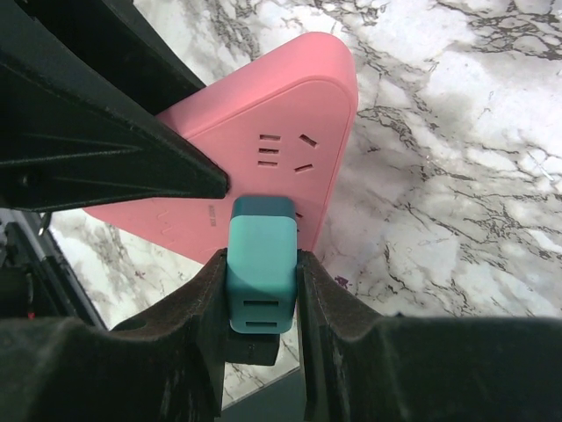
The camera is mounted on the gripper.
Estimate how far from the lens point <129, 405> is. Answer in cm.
approximately 5.5 centimetres
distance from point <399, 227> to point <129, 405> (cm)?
approximately 17.5 centimetres
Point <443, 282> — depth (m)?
approximately 0.189 metres
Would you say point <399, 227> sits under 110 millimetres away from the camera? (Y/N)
N
